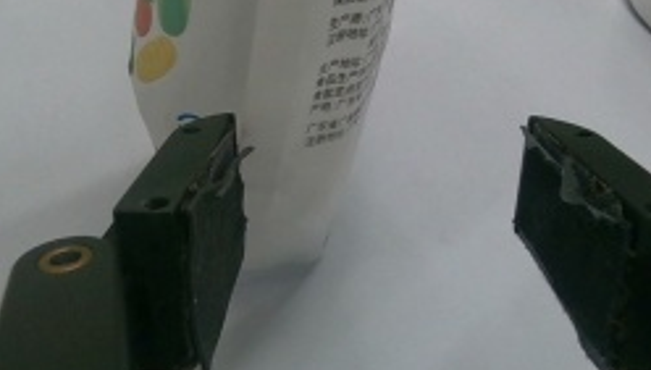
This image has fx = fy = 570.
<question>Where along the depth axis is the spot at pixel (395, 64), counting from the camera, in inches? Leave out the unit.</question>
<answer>8.5</answer>
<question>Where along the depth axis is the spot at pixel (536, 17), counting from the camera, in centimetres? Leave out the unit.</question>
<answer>25.8</answer>
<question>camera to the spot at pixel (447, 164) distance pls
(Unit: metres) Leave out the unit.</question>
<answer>0.190</answer>
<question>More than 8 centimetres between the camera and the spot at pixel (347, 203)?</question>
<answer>Yep</answer>
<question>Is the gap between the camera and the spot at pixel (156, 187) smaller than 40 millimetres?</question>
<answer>Nope</answer>
